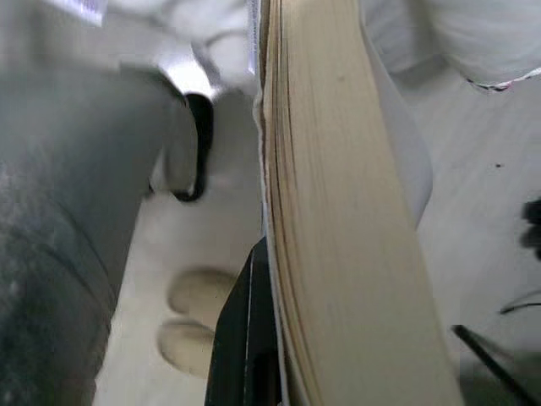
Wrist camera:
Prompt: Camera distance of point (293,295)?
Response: About 6.2 centimeters

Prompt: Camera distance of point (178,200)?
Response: About 60.9 centimeters

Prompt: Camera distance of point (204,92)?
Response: About 56.3 centimeters

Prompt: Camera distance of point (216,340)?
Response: About 7.4 centimeters

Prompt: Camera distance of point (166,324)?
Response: About 65.7 centimeters

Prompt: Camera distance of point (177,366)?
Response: About 65.6 centimeters

